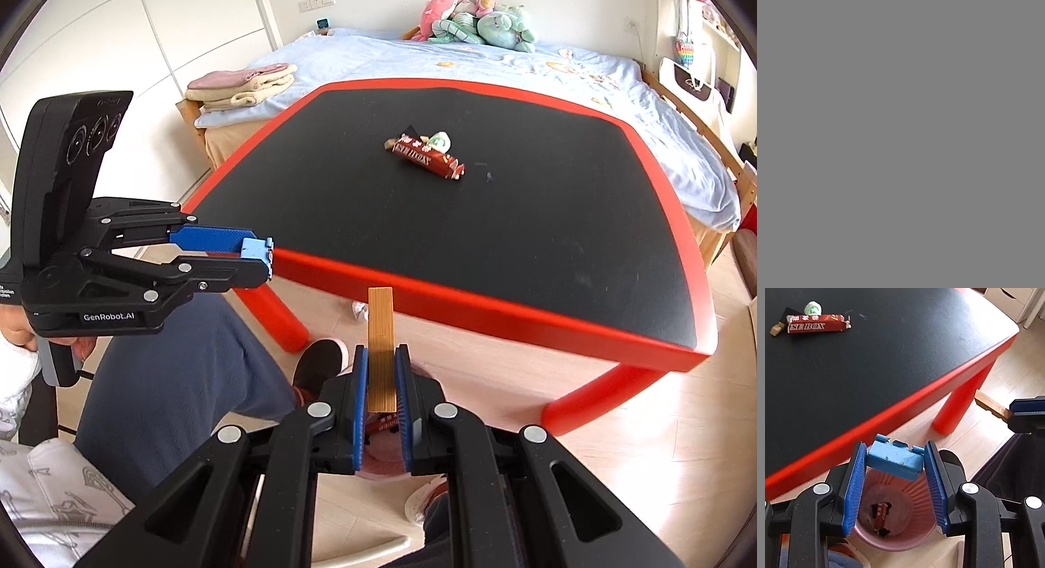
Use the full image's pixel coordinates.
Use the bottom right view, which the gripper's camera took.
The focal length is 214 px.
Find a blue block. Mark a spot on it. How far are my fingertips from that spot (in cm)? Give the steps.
Where the fingertips would meet: at (895, 452), depth ≈ 13.1 cm
Blue block: at (895, 462), depth ≈ 11.4 cm
Ahead = object depth − fingertip depth = 11.4 − 13.1 = -1.7 cm
Right of the fingertips ≈ 0.0 cm
Down from the fingertips ≈ 0.1 cm
Total distance = √(ahead² + right² + down²) = √((-1.7)² + 0.0² + 0.1²) = 1.7 cm
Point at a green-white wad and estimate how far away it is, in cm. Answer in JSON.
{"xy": [813, 307], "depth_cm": 28.9}
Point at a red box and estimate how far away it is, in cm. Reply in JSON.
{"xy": [816, 327], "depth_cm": 27.4}
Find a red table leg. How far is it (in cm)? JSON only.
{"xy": [957, 405], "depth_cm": 62.2}
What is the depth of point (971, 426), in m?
0.800
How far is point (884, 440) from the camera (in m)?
0.128
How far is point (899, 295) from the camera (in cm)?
37.6
